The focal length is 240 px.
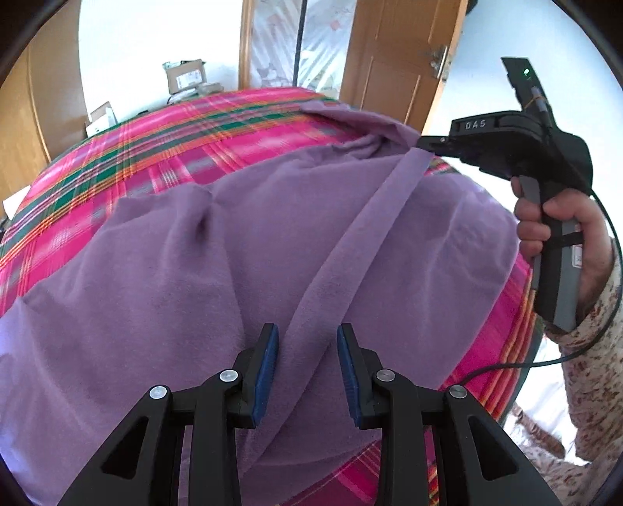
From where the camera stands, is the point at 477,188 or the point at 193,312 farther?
the point at 477,188

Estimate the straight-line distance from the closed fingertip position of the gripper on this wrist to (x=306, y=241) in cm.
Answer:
5.7

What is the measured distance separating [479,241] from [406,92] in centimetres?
117.0

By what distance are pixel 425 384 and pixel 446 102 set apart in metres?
1.477

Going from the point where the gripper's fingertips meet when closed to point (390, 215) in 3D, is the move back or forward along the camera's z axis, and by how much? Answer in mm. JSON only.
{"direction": "forward", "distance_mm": 26}

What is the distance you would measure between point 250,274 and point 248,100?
46.9cm

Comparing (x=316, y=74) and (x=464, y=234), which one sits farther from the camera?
(x=316, y=74)

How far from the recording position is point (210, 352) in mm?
106

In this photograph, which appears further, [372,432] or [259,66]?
[259,66]

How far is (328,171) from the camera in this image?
7.82 inches

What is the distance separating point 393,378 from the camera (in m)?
0.072

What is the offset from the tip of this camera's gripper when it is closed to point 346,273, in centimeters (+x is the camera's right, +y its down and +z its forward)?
(2.0, -3.1, 0.1)

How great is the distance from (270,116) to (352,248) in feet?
1.111

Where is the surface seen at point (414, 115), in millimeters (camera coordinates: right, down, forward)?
(511, -744, 924)

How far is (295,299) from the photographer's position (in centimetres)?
13.3

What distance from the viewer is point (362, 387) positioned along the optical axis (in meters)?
0.071

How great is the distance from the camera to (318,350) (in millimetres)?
111

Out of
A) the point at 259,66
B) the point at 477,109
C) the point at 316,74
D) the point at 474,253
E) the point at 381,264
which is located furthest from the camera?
the point at 316,74

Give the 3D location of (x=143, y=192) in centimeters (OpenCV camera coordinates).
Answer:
(-17.8, -7.9, 19.9)

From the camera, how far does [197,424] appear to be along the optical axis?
4.9cm

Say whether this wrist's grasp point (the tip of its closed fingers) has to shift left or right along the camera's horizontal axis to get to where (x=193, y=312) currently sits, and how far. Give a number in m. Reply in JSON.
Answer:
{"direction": "left", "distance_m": 0.061}

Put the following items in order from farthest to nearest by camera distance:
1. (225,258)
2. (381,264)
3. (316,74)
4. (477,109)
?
(316,74), (477,109), (381,264), (225,258)

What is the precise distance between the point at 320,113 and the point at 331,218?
1.009ft

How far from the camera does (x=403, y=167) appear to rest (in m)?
0.184

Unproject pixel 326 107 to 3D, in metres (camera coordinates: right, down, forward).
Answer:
(0.028, -0.289, 0.364)

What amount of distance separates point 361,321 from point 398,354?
0.101 feet

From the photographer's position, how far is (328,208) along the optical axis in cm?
17.4
